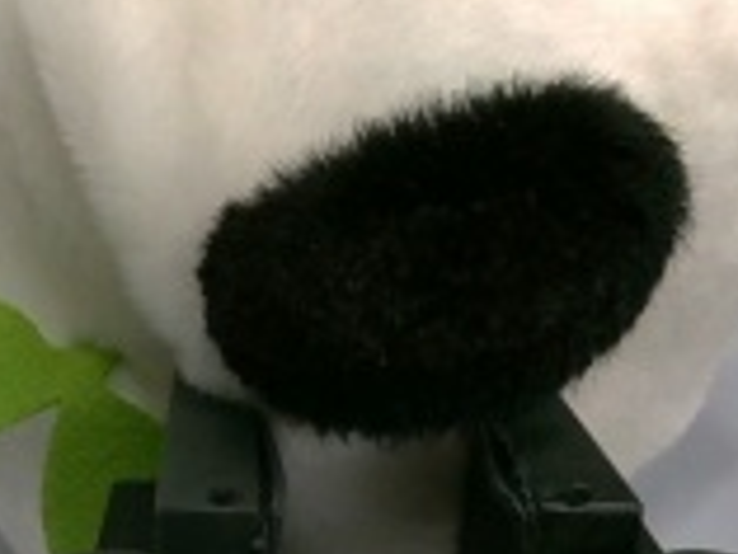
> The point at (72, 152): how much farther than the point at (246, 359) (millimetres)? Roughly is fine. Answer in a sentence.
It's 26 millimetres deeper.
> At what distance from the camera does the point at (608, 161) appear (millimetres)? Roughly is fine. Tell me briefly.
Roughly 99 millimetres.
> Estimate how far from the lens the point at (510, 68) is. Answer in millimetres. Roughly is fine. Tell me briefly.
Around 99 millimetres.
> distance camera the point at (312, 180)
Answer in millimetres. Roughly is fine. Answer in a sentence.
I'd say 100 millimetres.
> Depth estimate for the point at (138, 166), please. Answer in millimetres. Roughly is fine. Tell me briefly.
Close to 106 millimetres.
> What's the camera depth reading for the point at (636, 7) (millimetres)? Roughly is fine. Answer in a sentence.
I'd say 108 millimetres.
